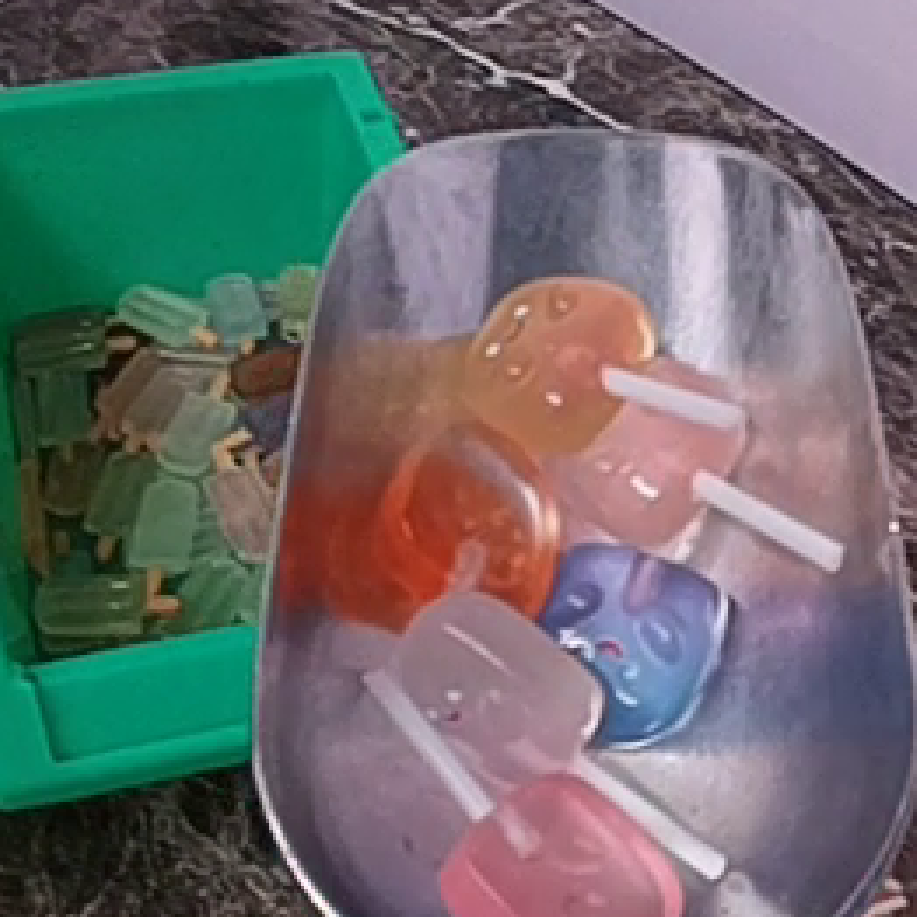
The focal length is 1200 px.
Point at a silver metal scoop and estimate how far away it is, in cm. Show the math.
Pixel: (775, 796)
Edge pixels: (261, 695), (914, 750)
Apparent span = √((914 - 261)² + (750 - 695)²) = 655 px
Actual span ≈ 5.5 cm
Distance = focal length × actual span / apparent span = 1200 × 5.5 / 655 = 10.1 cm
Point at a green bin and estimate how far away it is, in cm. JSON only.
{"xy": [75, 190], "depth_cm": 30.9}
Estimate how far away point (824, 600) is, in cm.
10.8
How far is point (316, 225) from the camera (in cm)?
34.9
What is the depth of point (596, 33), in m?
0.59
